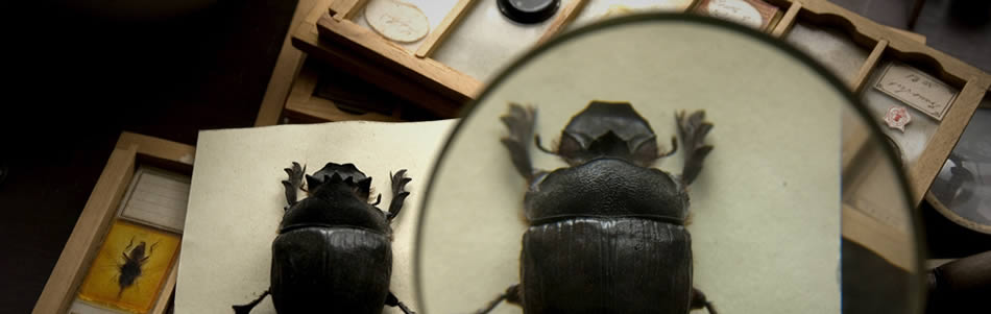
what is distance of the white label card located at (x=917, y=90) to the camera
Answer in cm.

35

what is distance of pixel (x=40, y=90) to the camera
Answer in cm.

39

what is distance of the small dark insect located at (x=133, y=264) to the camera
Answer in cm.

35

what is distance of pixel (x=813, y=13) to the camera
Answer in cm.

36

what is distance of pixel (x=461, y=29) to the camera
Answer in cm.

36

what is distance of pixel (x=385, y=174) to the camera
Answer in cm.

35

